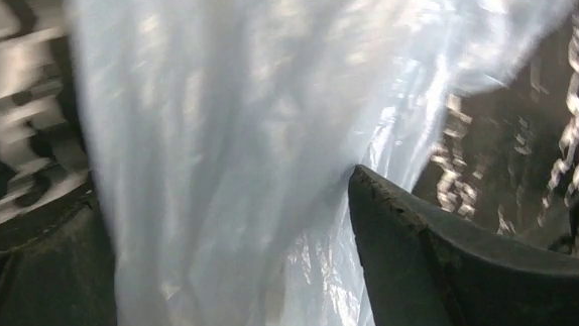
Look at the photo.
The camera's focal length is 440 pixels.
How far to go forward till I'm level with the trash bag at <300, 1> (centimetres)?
6.0 centimetres

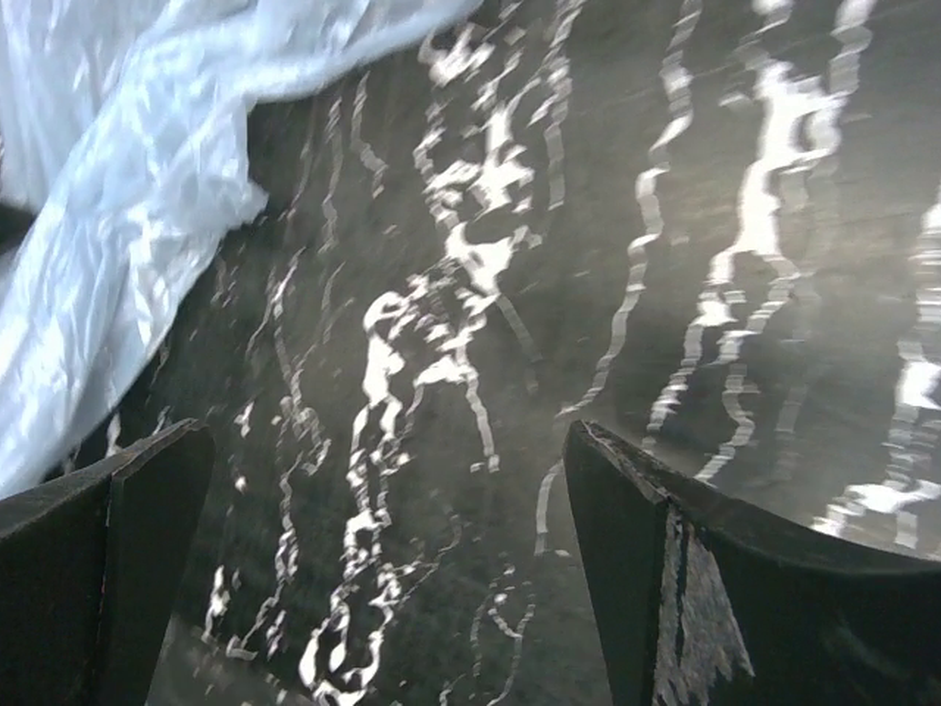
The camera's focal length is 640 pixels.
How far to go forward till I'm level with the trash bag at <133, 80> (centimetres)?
20.5 centimetres

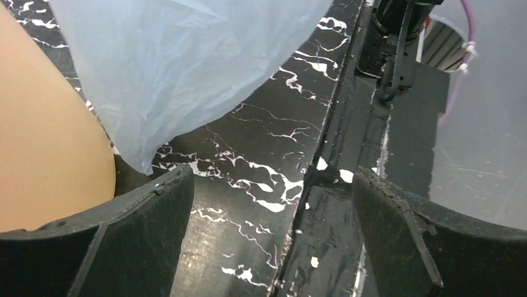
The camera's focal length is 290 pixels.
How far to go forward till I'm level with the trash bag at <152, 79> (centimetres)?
7.1 centimetres

